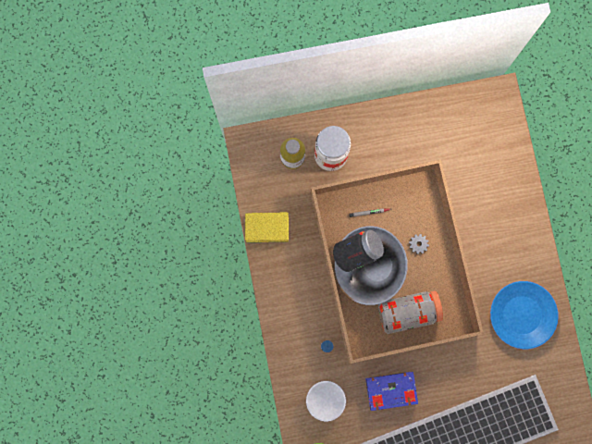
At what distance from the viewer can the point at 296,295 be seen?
2179 mm

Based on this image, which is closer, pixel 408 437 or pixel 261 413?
pixel 408 437

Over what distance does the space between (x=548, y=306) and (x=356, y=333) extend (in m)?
0.439

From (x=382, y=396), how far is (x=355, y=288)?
0.249m

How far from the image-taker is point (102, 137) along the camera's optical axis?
3059 mm

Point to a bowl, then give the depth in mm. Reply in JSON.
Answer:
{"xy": [326, 400], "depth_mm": 2142}

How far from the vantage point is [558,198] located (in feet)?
9.961

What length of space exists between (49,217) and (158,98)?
1.693ft

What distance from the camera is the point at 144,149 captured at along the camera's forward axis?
10.021ft

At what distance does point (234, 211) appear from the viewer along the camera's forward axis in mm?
3027

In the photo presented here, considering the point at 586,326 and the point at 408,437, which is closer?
the point at 408,437

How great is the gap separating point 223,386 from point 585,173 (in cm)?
133.1

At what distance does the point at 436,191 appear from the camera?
7.249 ft

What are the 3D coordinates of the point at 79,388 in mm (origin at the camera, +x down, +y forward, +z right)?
(514, 2950, -672)

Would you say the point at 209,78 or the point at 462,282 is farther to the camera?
the point at 462,282

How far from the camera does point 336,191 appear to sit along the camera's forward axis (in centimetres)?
220.9

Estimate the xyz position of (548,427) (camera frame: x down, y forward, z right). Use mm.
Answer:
(459, 2123, 562)

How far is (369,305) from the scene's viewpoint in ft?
7.129

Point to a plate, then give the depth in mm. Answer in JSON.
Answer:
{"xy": [524, 314], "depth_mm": 2170}
